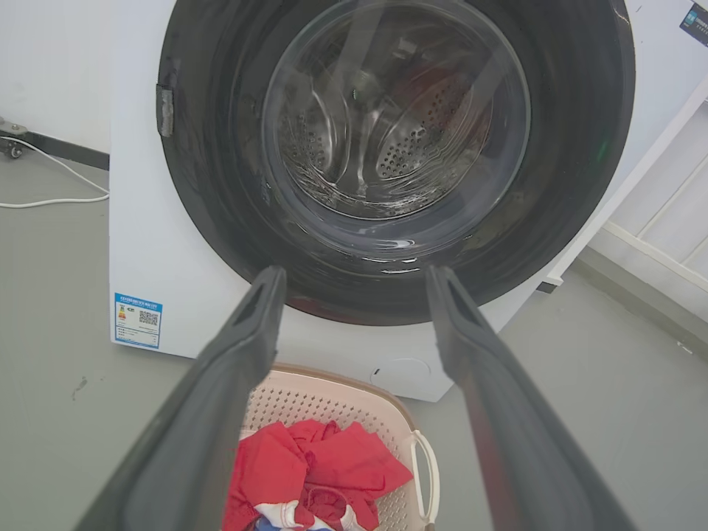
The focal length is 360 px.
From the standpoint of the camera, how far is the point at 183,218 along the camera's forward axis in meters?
0.46

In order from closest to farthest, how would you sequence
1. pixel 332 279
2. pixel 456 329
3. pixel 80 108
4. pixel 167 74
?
pixel 456 329
pixel 167 74
pixel 332 279
pixel 80 108

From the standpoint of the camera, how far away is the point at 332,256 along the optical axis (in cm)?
48.3

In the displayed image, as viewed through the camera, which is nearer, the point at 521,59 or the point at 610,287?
the point at 521,59

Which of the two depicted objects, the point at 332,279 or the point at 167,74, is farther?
the point at 332,279

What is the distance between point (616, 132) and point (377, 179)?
10.84 inches

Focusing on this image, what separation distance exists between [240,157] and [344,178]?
0.14 m

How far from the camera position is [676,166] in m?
1.47

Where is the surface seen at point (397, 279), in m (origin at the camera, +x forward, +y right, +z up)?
(0.493, 0.059, -0.019)

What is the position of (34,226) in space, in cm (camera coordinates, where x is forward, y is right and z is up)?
(76.5, -68.8, 8.5)

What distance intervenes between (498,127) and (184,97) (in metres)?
0.34

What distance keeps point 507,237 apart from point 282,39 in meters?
0.34

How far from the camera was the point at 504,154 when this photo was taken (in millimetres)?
442

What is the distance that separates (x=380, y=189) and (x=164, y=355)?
46.9 cm

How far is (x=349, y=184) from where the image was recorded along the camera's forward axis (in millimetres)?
490

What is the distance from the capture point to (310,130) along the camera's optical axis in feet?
1.45

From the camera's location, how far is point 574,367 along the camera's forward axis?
104.0 cm

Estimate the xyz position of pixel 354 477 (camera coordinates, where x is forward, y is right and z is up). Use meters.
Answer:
(0.480, 0.000, -0.280)

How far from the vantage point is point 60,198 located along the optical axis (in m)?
0.86

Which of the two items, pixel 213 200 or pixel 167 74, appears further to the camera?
pixel 213 200

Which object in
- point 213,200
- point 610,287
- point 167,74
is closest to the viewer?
point 167,74

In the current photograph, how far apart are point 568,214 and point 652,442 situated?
87.6 cm

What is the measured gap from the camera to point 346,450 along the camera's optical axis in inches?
19.66
